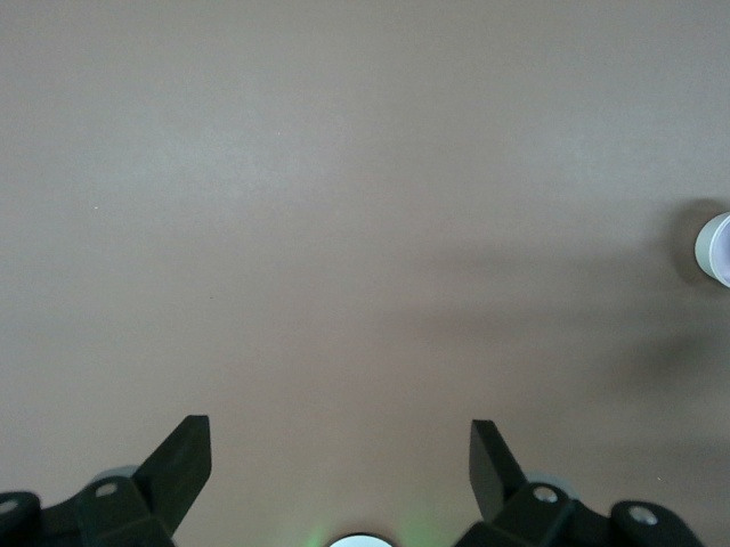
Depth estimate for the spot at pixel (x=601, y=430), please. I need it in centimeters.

Around 67.9 centimeters.

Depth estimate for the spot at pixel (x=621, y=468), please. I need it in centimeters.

Around 68.8 centimeters.

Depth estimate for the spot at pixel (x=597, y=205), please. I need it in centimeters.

Around 62.9 centimeters.

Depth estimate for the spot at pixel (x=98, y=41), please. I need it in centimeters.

Around 59.7 centimeters.

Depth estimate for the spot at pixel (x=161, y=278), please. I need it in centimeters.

Around 64.8 centimeters.

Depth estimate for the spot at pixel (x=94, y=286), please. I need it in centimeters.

Around 65.0 centimeters.

